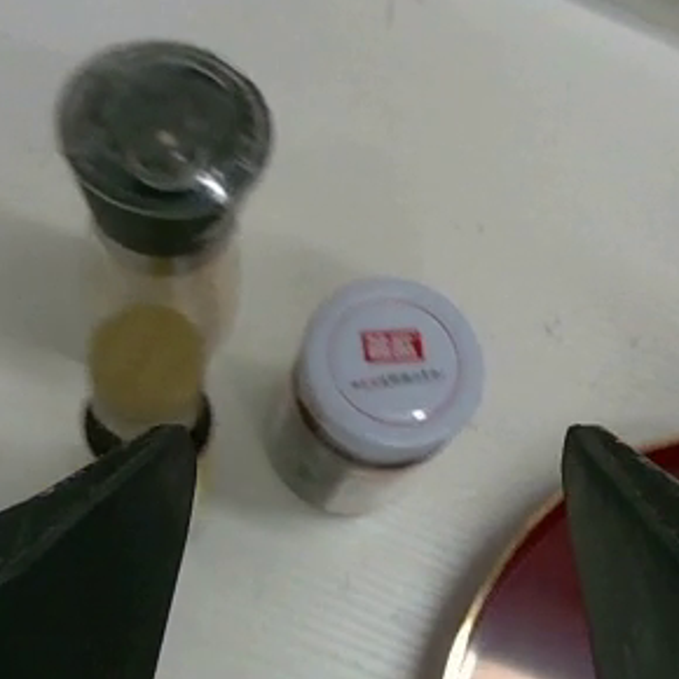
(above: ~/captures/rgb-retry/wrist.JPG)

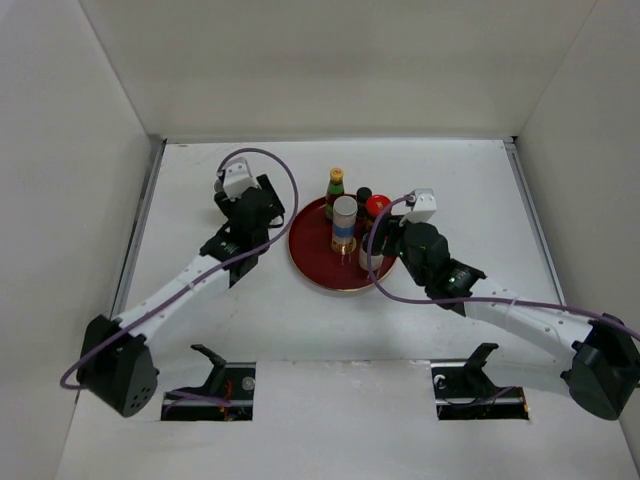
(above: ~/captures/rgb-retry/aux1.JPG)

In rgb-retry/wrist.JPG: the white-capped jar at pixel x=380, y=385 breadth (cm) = 5.7
